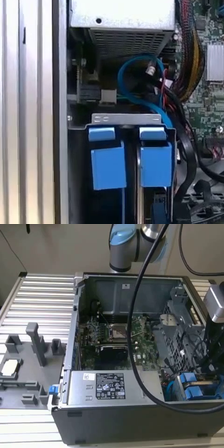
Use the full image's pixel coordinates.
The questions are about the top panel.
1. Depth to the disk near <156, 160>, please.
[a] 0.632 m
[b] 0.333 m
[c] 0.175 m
c
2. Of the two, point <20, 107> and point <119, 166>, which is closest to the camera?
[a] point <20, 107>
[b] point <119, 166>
b
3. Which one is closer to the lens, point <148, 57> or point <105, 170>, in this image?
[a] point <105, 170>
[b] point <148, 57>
a
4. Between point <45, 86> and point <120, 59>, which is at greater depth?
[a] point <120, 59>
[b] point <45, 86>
b
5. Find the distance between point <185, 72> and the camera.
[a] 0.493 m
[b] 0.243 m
b
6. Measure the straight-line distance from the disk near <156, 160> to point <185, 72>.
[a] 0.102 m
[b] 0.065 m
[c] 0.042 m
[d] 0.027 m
a
